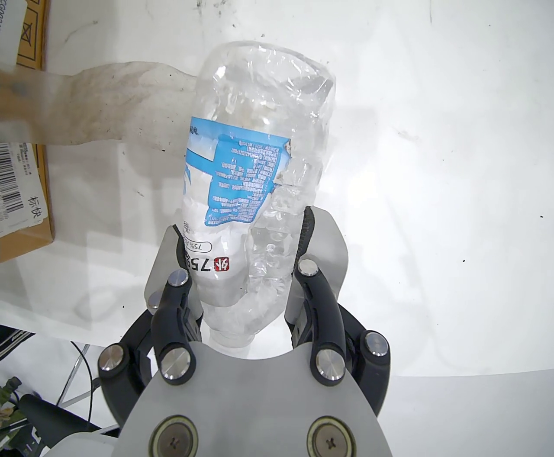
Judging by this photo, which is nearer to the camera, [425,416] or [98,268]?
[98,268]

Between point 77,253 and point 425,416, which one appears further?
point 425,416

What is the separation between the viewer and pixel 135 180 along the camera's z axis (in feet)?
0.52

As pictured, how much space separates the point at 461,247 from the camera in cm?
14.7

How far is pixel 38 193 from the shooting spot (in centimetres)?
15.9

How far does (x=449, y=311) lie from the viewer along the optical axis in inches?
6.36

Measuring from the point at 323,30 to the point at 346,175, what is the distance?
0.299 ft

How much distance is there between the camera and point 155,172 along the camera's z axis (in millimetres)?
155

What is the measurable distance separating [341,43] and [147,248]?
20.5 cm

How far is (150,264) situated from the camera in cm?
17.7

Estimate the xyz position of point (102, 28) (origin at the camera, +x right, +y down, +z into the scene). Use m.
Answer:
(-0.114, -0.137, 0.129)

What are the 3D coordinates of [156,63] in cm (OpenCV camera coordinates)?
(-7.5, -10.9, 13.4)

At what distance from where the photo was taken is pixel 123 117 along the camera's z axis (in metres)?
0.14

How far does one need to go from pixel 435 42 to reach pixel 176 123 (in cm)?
17.7

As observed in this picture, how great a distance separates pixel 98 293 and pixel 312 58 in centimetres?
26.1

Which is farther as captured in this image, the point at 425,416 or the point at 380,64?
the point at 425,416

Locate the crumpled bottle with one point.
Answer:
(254, 143)

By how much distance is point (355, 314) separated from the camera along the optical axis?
17.1 centimetres
